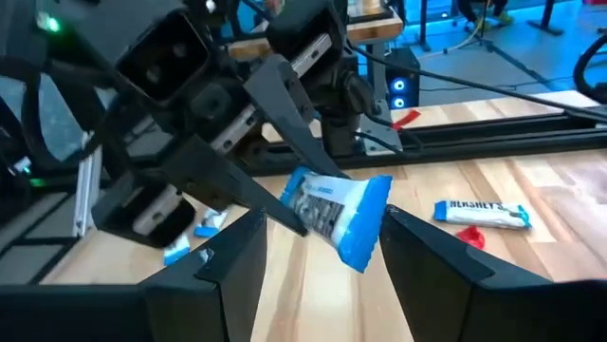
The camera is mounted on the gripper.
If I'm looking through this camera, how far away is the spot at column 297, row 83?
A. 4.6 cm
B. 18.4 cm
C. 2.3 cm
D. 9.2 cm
B.
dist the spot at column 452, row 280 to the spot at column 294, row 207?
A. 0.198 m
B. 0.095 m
B.
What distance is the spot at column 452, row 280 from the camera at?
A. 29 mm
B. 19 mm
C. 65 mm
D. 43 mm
C.
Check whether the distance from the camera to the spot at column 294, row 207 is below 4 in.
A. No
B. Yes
A.
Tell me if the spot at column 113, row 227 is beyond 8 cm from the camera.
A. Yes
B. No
A.
